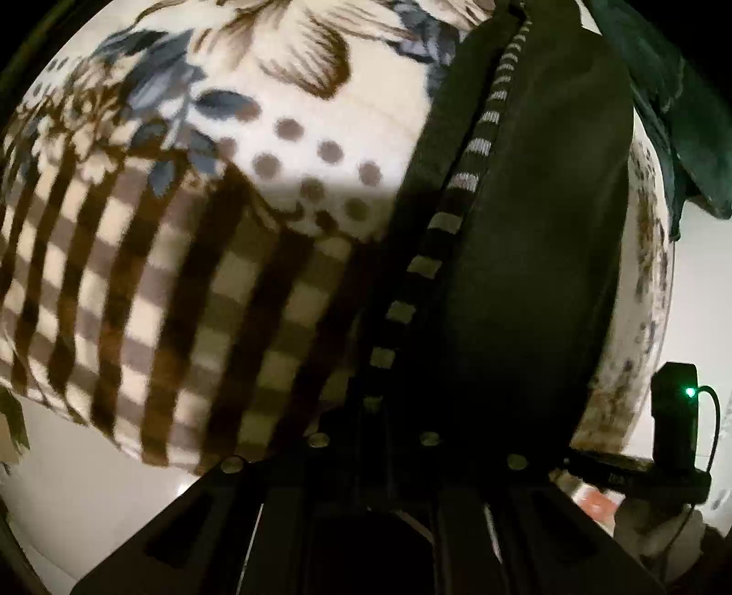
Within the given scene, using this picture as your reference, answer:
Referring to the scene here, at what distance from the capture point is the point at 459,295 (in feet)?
0.392

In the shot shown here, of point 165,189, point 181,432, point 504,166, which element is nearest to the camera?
point 165,189

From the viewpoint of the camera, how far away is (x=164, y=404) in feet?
0.296

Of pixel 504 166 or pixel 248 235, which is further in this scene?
pixel 504 166

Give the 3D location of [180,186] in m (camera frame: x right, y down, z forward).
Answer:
(-0.070, -0.046, 0.078)

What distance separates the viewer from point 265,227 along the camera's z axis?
0.097 metres

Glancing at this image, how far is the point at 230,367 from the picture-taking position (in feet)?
0.327

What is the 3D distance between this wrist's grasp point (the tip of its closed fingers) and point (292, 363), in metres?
0.039

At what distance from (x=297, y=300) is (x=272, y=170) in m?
0.053

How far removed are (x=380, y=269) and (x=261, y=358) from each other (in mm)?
62

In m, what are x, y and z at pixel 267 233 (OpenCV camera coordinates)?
(-0.038, -0.029, 0.097)

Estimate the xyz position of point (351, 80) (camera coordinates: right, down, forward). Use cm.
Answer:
(-0.8, -10.9, 9.9)

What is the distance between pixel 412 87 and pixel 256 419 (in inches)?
7.08

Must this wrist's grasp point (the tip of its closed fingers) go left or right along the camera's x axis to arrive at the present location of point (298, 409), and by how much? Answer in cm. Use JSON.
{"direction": "left", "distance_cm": 3.0}

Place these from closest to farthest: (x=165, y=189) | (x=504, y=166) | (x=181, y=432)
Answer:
(x=165, y=189) → (x=181, y=432) → (x=504, y=166)

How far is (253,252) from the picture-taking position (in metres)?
0.096

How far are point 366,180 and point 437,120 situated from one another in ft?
0.181

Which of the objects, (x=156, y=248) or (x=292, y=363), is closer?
(x=156, y=248)

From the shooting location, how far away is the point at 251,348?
102 millimetres

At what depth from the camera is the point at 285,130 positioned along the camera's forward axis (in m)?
0.094

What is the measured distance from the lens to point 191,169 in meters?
0.079

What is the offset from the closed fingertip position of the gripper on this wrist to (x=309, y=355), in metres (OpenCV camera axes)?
(-0.024, -0.016, -0.018)

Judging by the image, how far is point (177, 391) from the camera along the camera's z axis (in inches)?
3.62

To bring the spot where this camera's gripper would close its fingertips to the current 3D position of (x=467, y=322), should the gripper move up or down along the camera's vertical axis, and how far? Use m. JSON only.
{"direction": "up", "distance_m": 0.029}

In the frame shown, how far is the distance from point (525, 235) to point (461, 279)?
47 millimetres

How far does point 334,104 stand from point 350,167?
0.033 metres
